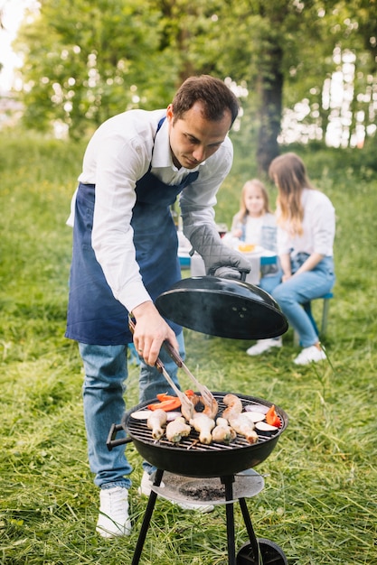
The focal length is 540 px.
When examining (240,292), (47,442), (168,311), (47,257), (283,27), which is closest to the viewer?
(240,292)

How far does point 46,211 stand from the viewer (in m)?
8.93

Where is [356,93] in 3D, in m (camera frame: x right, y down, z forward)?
(5.50, -6.19, 17.62)

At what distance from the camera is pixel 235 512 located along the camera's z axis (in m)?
2.74

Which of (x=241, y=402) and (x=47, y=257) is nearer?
(x=241, y=402)

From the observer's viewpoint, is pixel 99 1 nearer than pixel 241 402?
No

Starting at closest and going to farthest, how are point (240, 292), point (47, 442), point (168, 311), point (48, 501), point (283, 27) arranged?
point (240, 292)
point (168, 311)
point (48, 501)
point (47, 442)
point (283, 27)

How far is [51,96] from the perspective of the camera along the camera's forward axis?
12.8 metres

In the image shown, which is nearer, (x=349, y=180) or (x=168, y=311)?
(x=168, y=311)

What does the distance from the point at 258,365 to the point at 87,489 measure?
85.1 inches

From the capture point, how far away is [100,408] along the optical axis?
250cm

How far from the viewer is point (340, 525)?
2611 millimetres

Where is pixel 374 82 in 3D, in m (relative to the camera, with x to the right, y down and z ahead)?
(5.20, -5.59, 15.05)

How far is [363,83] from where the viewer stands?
15.5 metres

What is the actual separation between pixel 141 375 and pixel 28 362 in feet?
7.01

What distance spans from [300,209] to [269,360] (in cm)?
141

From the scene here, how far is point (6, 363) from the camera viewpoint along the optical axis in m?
4.57

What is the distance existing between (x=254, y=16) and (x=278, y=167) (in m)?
7.84

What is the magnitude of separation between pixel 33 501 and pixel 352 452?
1857 millimetres

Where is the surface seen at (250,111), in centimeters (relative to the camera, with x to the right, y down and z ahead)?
(151, -414, 1302)

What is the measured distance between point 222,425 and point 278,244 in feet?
11.4

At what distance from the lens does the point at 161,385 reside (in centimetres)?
270

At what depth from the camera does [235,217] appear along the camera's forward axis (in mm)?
5750
